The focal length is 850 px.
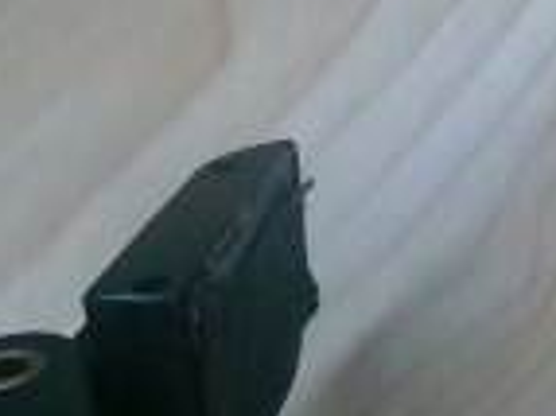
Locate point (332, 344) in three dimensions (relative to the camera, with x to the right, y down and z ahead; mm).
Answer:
(8, 19, 119)

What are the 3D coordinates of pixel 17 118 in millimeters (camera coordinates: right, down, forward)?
(-39, -14, 147)

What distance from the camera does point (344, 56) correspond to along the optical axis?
0.460 ft

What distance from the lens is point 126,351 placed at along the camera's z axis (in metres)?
0.07

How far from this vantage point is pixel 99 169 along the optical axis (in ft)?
0.46

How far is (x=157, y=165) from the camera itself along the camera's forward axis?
13.8 centimetres

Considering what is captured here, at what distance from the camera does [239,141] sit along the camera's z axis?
13.7 centimetres

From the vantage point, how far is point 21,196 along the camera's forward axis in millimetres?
140

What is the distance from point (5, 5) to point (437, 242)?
8.6 cm

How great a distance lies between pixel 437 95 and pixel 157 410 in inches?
3.00

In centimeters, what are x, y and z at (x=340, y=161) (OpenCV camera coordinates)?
(1.0, -0.7, 13.2)

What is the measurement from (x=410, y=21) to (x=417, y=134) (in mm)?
22

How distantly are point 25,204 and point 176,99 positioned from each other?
2.7cm

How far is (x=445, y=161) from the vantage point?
0.13 m

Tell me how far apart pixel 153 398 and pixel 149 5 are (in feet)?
0.30

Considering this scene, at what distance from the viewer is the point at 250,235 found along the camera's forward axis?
8.5 cm

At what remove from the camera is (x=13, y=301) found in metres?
0.13
